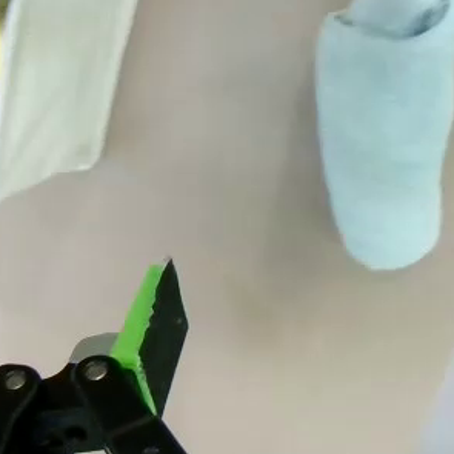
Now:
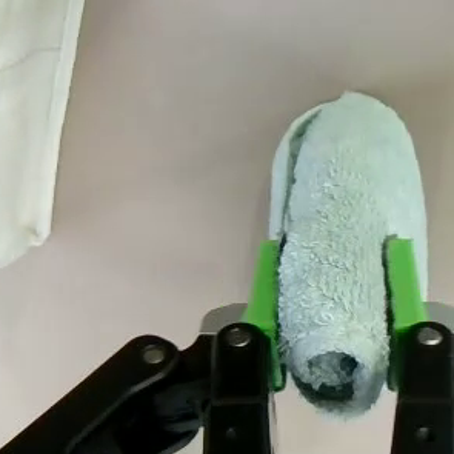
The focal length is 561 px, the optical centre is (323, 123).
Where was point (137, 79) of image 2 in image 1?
[191, 5]
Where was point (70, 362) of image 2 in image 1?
[104, 300]
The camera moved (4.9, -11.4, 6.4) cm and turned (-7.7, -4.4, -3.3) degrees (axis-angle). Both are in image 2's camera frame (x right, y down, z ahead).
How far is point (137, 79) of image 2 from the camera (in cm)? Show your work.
Same point in image 1: (191, 5)
Lens distortion: too large to triangulate
Estimated depth ≈ 31.0 cm
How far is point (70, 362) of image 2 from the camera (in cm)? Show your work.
Same point in image 1: (104, 300)
Lens distortion: too large to triangulate
Estimated depth ≈ 39.1 cm
